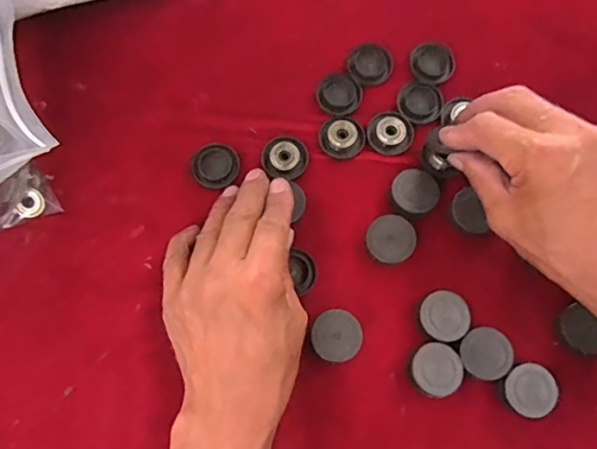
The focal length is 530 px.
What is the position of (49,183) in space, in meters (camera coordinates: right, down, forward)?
(-0.177, -0.029, 0.376)

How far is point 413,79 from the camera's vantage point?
0.40 m

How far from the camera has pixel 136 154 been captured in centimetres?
38.4

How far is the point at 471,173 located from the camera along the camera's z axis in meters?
0.34

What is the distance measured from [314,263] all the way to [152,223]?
0.12 meters

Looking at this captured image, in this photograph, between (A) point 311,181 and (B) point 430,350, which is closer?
(B) point 430,350

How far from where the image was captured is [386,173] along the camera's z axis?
38.1 centimetres

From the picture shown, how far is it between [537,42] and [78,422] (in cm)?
42.7

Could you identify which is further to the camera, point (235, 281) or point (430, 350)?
point (430, 350)

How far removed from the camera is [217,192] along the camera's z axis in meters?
0.38

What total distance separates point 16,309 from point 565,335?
0.36 metres

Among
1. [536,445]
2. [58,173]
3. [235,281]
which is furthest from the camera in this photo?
[58,173]

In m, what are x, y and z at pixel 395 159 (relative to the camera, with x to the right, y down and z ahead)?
(0.070, -0.047, 0.383)

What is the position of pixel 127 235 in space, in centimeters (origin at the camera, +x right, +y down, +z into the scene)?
(-12.0, 0.8, 37.0)

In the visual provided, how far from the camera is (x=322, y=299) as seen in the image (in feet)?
1.16

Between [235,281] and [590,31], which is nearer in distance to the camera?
[235,281]

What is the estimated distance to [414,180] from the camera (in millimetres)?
365

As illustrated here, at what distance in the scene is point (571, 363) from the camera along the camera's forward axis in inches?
13.44

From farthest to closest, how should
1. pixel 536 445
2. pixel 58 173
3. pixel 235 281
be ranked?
pixel 58 173 > pixel 536 445 > pixel 235 281

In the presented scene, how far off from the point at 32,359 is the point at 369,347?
0.22 m

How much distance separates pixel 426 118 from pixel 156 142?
7.85 inches

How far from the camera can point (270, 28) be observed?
40.4 centimetres

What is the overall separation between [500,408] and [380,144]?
0.20 meters
